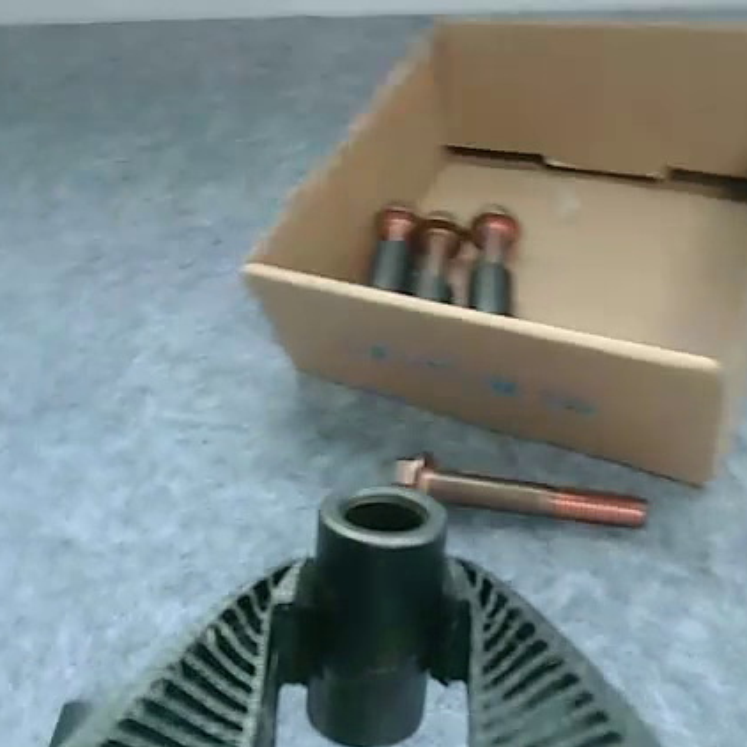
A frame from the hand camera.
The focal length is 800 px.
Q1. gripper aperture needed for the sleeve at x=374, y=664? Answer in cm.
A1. 2.1 cm.

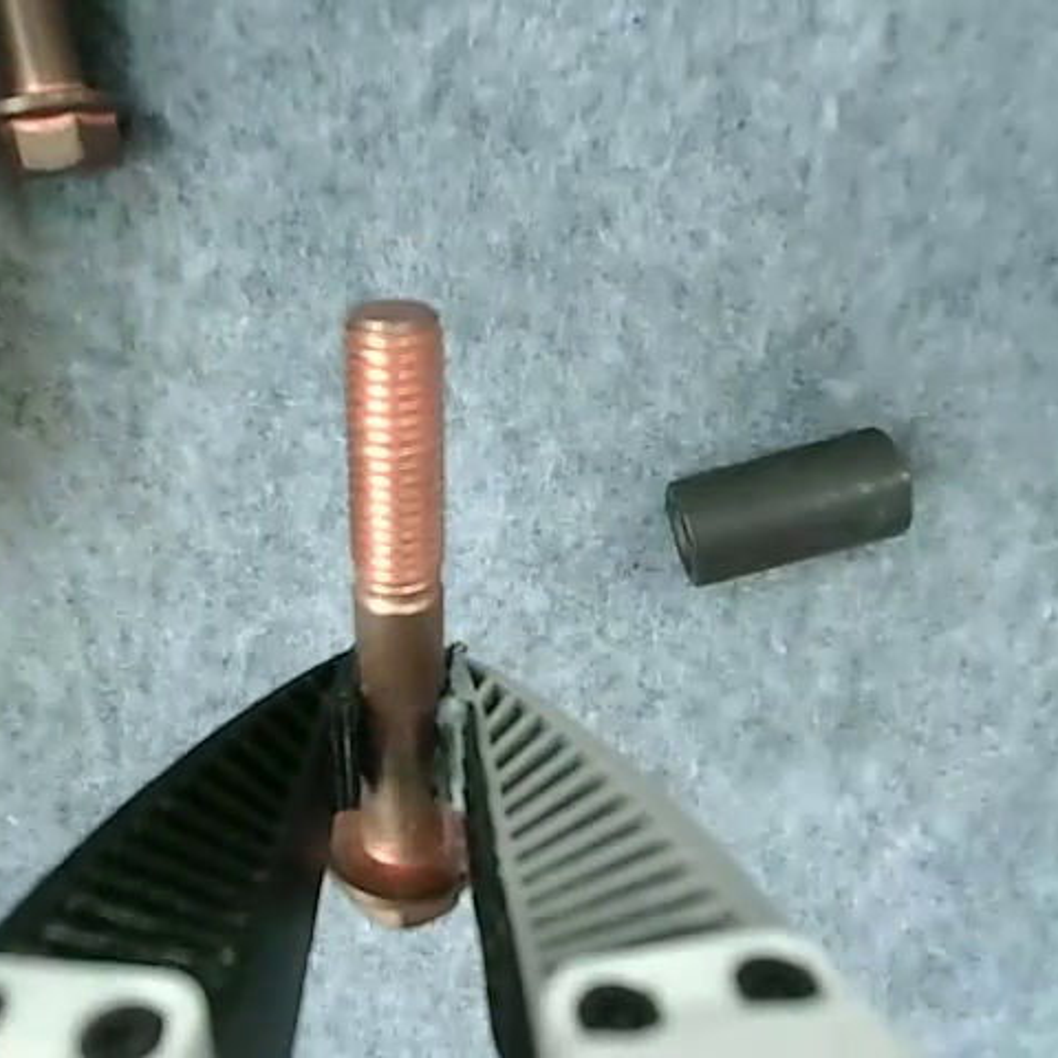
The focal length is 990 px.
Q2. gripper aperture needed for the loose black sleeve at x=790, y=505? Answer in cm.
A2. 1.7 cm.

